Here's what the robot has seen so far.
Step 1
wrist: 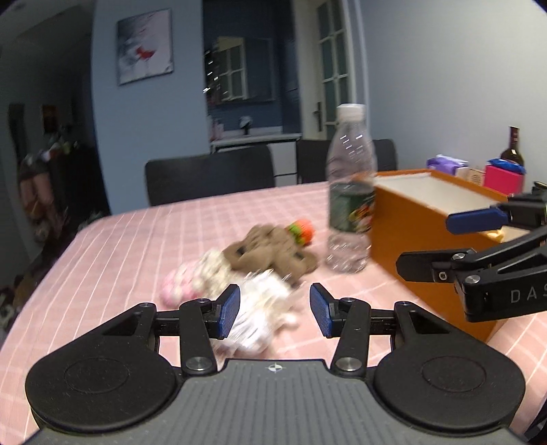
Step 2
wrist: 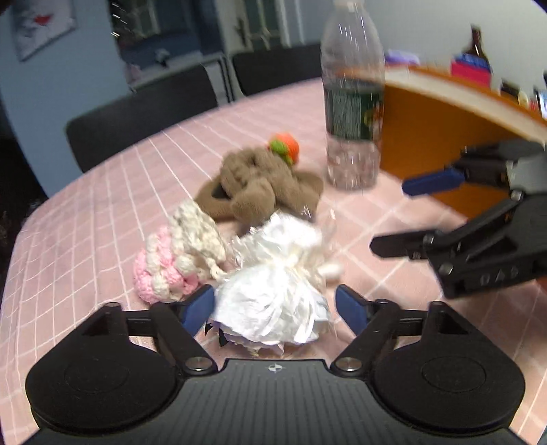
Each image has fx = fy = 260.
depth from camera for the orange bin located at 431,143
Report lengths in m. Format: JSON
{"answer_m": 0.215}
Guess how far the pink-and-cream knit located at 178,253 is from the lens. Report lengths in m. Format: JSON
{"answer_m": 0.184}
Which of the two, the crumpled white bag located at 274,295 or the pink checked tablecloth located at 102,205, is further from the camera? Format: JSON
{"answer": "pink checked tablecloth"}
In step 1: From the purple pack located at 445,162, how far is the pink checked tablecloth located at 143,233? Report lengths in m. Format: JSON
{"answer_m": 0.942}
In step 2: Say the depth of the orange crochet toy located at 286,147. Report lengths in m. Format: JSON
{"answer_m": 0.295}
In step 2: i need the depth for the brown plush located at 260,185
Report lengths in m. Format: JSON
{"answer_m": 0.210}
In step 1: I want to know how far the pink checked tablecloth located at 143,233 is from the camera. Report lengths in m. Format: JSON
{"answer_m": 0.503}
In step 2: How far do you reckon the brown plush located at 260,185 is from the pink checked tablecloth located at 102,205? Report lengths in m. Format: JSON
{"answer_m": 0.286}
